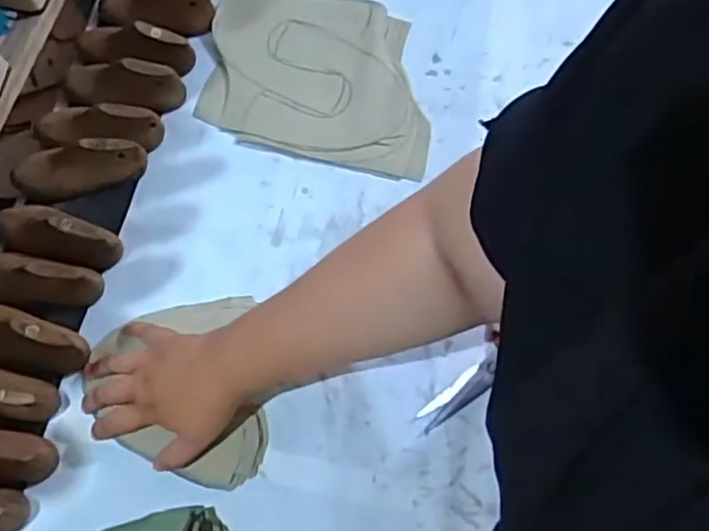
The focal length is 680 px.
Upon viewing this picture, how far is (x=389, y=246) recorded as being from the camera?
48.4 centimetres

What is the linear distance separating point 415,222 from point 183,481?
0.33 metres

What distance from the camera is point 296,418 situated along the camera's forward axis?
637mm

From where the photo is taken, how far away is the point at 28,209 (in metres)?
0.67

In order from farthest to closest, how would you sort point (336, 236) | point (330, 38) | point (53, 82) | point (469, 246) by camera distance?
point (53, 82) → point (330, 38) → point (336, 236) → point (469, 246)

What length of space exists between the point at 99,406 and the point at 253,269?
0.20 m

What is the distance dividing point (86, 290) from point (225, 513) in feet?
0.81

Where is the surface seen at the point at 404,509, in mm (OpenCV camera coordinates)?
(44, 219, 612)

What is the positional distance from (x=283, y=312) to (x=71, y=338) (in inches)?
8.98

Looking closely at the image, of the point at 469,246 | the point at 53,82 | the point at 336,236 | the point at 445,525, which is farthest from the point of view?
the point at 53,82

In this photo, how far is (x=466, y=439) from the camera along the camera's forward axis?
0.63 meters

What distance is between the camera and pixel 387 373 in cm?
65.1

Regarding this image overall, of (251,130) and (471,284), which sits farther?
(251,130)

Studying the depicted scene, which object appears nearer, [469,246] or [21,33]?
[469,246]

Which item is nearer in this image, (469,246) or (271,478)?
(469,246)

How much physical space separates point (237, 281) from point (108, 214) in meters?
0.16

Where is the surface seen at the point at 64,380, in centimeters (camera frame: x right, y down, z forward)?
(-28.1, 11.2, 63.9)

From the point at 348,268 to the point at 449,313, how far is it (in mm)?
80

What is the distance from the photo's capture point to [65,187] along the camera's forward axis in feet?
2.27

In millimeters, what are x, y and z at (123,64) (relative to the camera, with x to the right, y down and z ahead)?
(-246, -214, 709)

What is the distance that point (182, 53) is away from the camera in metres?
0.74

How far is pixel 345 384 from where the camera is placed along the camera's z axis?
0.65 metres

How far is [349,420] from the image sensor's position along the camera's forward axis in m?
0.64
